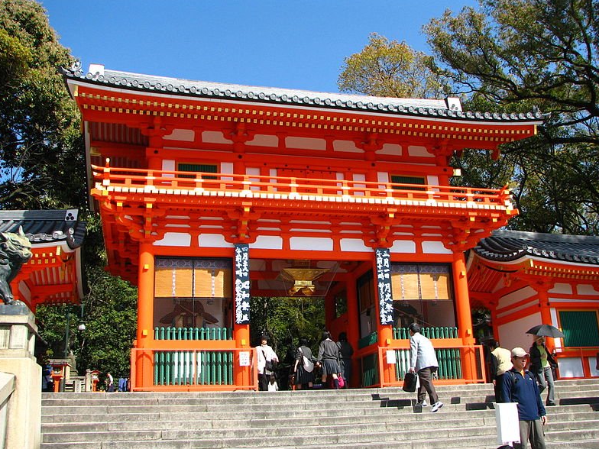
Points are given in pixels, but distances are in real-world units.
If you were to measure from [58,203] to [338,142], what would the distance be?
12.7 meters

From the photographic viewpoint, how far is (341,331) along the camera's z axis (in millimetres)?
17694

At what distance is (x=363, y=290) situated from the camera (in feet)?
53.8

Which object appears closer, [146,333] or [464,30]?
[146,333]

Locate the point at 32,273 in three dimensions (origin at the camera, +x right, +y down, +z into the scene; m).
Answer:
(-7.12, 1.31, 15.75)

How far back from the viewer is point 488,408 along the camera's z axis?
1109 centimetres

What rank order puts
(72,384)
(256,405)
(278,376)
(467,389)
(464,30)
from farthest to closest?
1. (464,30)
2. (72,384)
3. (278,376)
4. (467,389)
5. (256,405)

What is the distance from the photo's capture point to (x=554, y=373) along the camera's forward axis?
1566cm

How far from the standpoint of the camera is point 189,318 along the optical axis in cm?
1408

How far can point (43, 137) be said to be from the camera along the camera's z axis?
24911 mm

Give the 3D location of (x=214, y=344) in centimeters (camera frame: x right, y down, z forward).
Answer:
(-194, 272, 1345)

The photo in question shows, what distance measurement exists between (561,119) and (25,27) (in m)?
24.3

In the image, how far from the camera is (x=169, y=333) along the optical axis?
13.5 meters

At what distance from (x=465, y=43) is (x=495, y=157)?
13323mm

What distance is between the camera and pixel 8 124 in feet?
81.9

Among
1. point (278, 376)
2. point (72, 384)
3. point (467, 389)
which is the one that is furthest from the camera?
point (72, 384)

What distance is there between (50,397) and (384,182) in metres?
9.01

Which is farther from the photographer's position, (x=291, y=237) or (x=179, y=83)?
(x=179, y=83)

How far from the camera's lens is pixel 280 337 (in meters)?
30.3

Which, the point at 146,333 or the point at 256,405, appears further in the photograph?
the point at 146,333

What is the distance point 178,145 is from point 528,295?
10.8 meters

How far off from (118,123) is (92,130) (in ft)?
3.94

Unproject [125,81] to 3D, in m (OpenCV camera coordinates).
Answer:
(-3.96, -3.27, 13.46)
